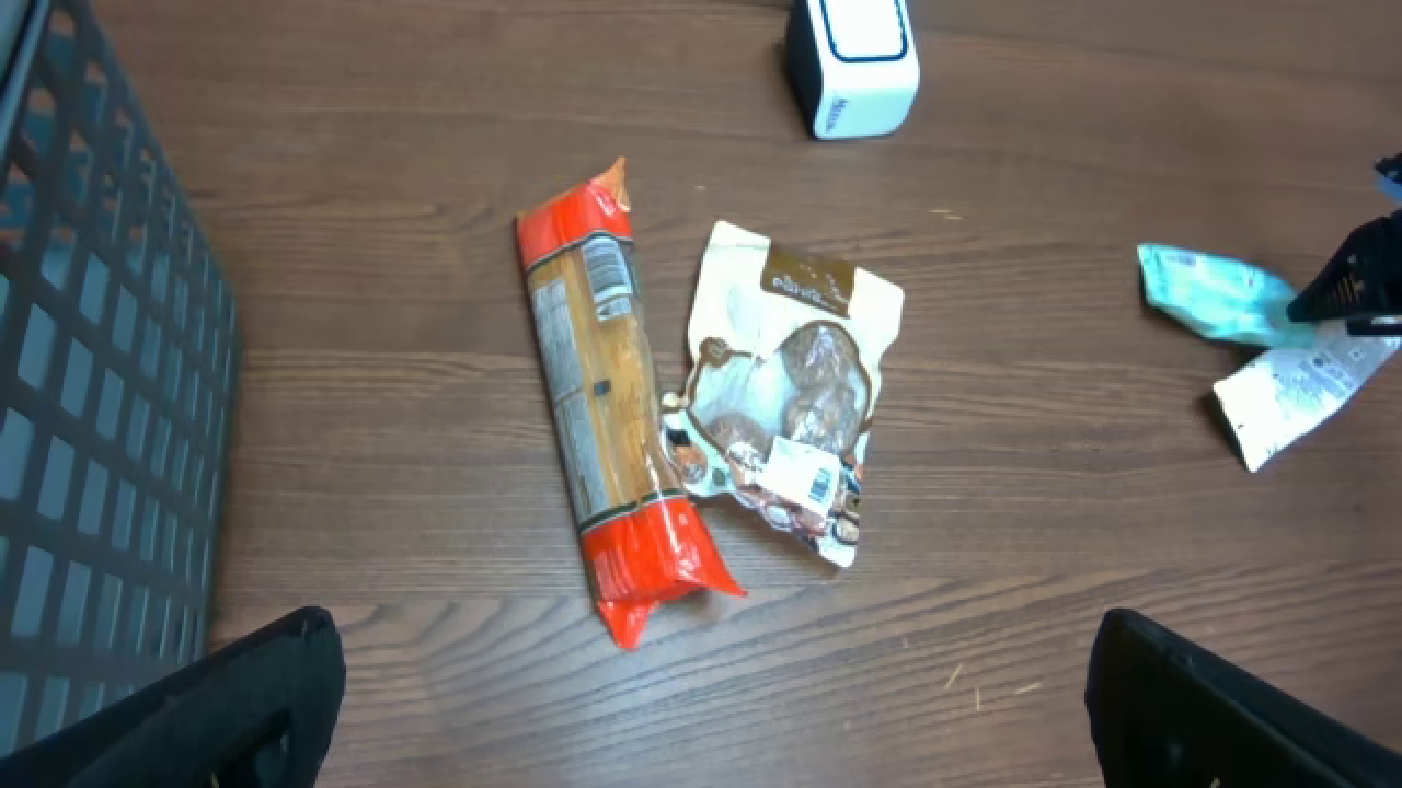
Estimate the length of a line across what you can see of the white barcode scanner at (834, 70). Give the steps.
Real span ≈ 10.7 cm
Edges: (789, 70), (918, 70)
Span in the image = 918 - 789 = 129 px
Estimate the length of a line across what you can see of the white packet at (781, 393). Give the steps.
Real span ≈ 12.7 cm
Edges: (692, 368), (871, 419)
Span in the image = sqrt((871 - 692)^2 + (419 - 368)^2) = 186 px
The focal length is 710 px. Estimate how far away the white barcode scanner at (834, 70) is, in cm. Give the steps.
Depth = focal length * real span / span in the image = 710 * 10.7 / 129 = 58.9 cm
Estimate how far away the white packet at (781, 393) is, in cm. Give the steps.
Depth = focal length * real span / span in the image = 710 * 12.7 / 186 = 48.5 cm
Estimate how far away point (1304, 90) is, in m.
0.773
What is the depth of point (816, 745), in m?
0.413
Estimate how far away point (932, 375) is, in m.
0.532
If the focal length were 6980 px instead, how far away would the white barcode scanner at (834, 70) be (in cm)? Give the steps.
Depth = focal length * real span / span in the image = 6980 * 10.7 / 129 = 579.0 cm
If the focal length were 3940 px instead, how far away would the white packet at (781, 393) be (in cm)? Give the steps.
Depth = focal length * real span / span in the image = 3940 * 12.7 / 186 = 269.0 cm
